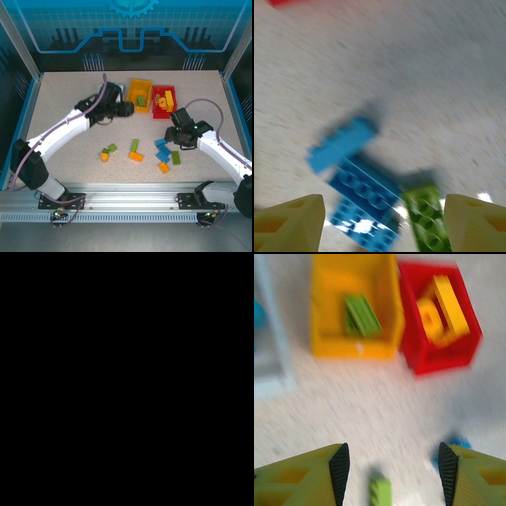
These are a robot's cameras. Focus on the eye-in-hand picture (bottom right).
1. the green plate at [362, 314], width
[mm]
45 mm
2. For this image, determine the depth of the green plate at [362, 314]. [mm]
311 mm
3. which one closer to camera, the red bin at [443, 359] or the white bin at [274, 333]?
the white bin
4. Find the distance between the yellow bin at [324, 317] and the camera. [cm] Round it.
32 cm
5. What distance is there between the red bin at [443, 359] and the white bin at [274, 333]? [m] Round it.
0.24 m
